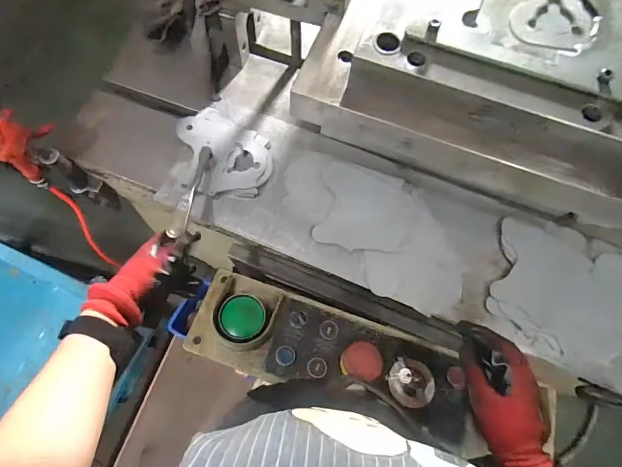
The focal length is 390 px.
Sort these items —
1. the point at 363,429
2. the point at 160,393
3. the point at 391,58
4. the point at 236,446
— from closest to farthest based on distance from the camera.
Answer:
the point at 236,446 → the point at 363,429 → the point at 391,58 → the point at 160,393

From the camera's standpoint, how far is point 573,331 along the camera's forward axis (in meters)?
0.547

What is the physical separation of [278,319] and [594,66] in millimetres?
499

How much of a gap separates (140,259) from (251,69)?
1.310ft

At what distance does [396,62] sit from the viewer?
42.9cm

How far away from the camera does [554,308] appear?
0.550 meters

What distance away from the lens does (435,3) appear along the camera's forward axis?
0.451 m

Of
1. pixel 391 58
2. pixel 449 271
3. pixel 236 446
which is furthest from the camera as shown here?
pixel 449 271

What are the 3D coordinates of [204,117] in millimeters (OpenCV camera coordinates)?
(-171, -184, 611)

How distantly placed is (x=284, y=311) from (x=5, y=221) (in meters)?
1.498

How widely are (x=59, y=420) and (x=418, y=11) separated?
0.552 meters

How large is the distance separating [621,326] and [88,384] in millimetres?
673

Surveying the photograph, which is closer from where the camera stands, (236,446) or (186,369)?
(236,446)

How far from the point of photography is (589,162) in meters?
0.440

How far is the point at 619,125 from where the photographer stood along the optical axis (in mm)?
414

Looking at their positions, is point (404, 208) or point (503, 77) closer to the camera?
point (503, 77)

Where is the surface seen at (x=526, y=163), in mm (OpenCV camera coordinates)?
(245, -80, 462)

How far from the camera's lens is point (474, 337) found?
17.62 inches

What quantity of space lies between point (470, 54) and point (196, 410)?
3.950ft

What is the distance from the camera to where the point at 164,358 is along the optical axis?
126.6 cm

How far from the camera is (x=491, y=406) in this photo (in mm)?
404

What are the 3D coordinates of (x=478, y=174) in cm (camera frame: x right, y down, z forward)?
(22.1, -7.8, 53.4)

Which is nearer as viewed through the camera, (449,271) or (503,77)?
(503,77)
